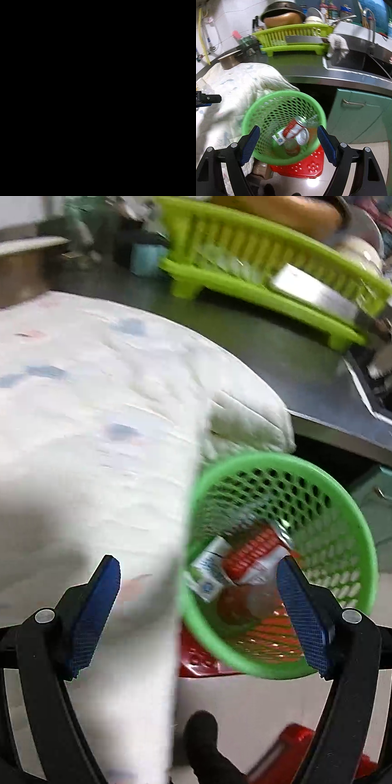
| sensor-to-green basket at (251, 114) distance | 12 in. |
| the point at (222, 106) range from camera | 10 in. |
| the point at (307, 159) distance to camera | 15 in. |
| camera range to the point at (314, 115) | 13 in. |
